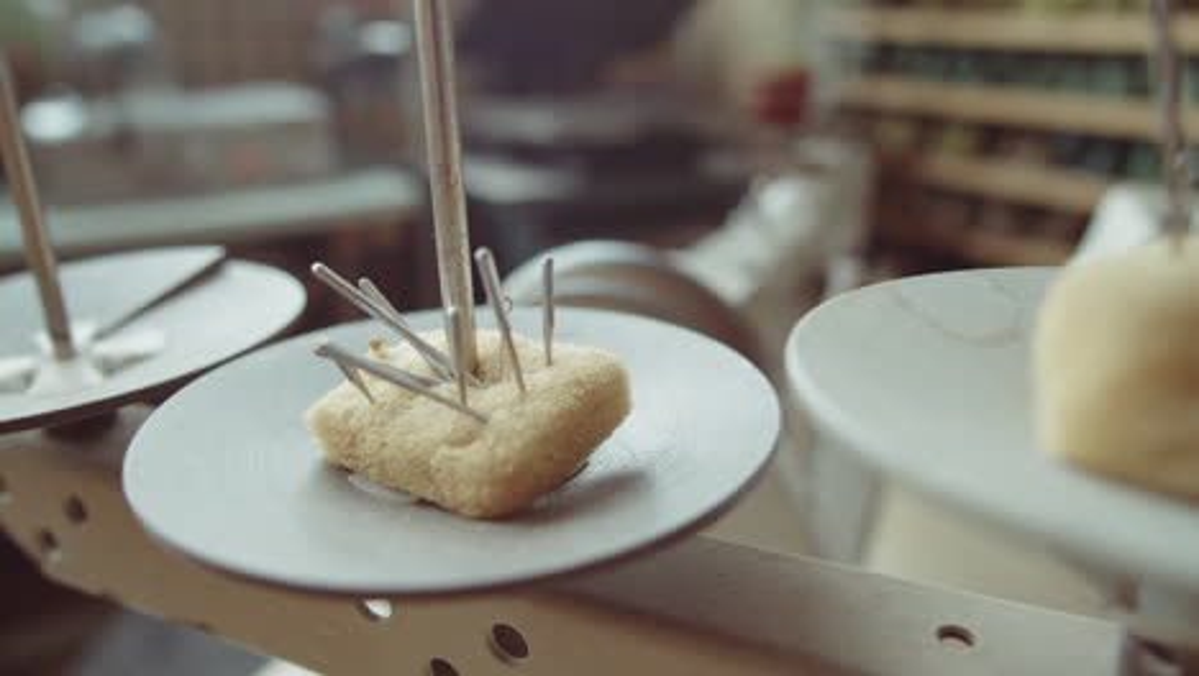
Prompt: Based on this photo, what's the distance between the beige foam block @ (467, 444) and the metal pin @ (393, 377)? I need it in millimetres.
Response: 12 mm

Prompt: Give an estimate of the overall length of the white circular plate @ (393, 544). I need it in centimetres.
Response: 7.2 cm

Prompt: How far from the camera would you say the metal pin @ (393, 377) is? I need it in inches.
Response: 6.0 in

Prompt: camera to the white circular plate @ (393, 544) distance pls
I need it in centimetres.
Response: 14.1 cm

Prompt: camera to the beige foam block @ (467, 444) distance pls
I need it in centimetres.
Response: 15.1 cm

